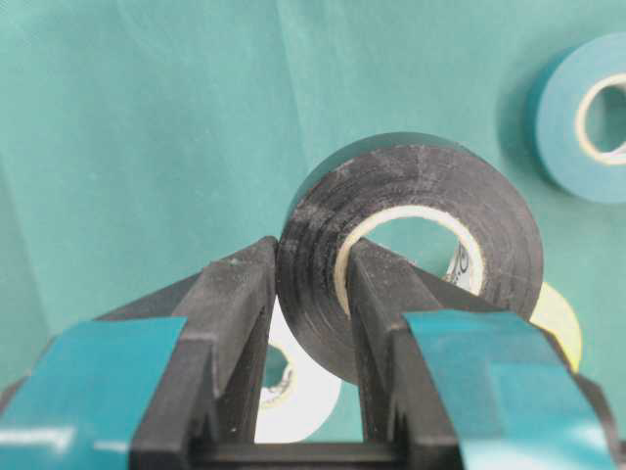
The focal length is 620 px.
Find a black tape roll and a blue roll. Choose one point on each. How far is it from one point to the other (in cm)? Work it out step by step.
Black tape roll: at (383, 176), depth ~ 13.8 cm
Blue roll: at (592, 173), depth ~ 27.0 cm
Gap across the image ~ 10.9 cm
Depth gap = 27.0 - 13.8 = 13.2 cm
Total distance = sqrt(gap across the image**2 + depth gap**2) = sqrt(10.9**2 + 13.2**2) = 17.1 cm
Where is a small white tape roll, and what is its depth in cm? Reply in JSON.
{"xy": [294, 406], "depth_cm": 29.3}
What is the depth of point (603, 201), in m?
0.27
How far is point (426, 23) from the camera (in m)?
0.28
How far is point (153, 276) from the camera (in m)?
0.30
